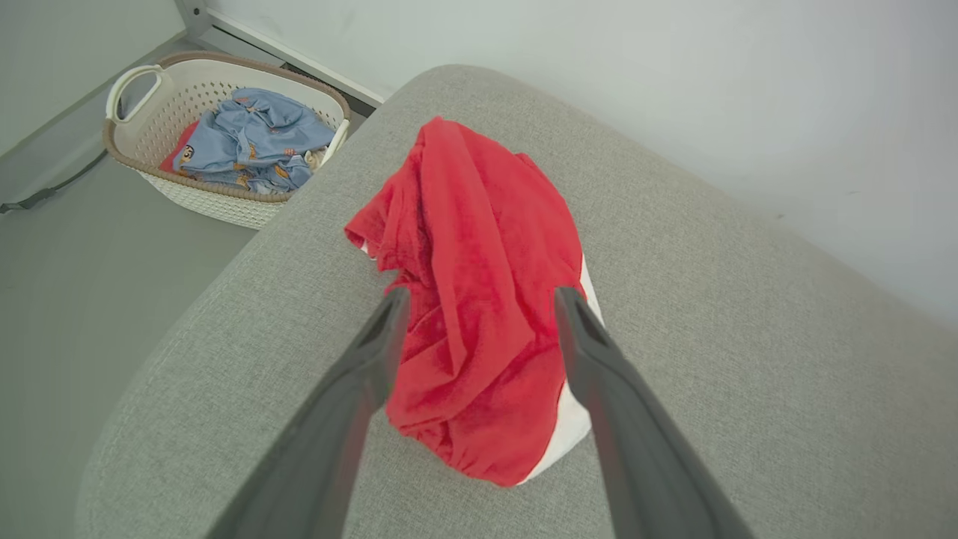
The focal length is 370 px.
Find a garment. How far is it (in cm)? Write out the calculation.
Pixel: (479, 299)
Endpoints: (436, 116), (522, 483)
Span in pixels = √((522 − 436)² + (483 − 116)²) = 377 px
True span ≈ 21.2 cm
Distance from the camera = focal length × true span ÷ span in pixels = 370 × 21.2 ÷ 377 = 20.8 cm
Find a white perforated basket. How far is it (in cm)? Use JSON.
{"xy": [221, 206], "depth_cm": 50.1}
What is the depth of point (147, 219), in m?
0.53
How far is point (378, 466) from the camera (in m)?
0.20
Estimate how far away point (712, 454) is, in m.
0.23
